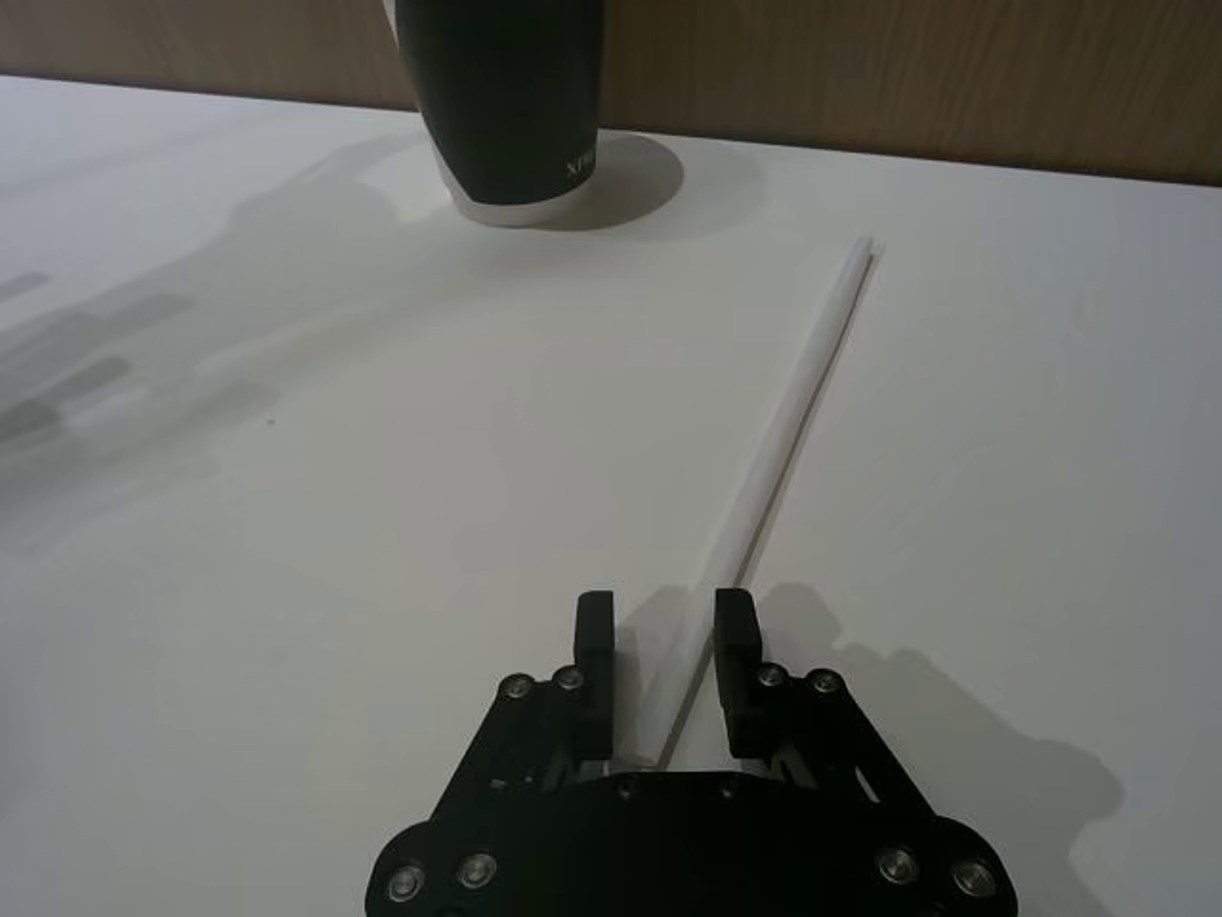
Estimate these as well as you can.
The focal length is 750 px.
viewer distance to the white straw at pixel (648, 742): 6.3 inches
